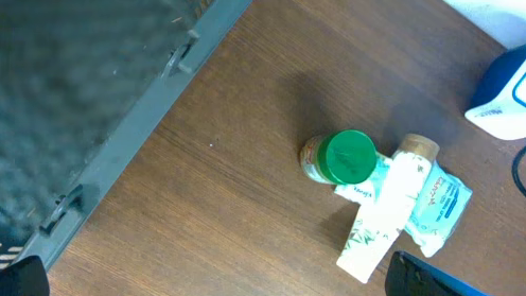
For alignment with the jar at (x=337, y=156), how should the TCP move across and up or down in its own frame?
Right: 5.5 in and down: 4.4 in.
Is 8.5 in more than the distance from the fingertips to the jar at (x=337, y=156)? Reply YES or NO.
NO.
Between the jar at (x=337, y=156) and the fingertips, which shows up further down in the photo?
The fingertips.
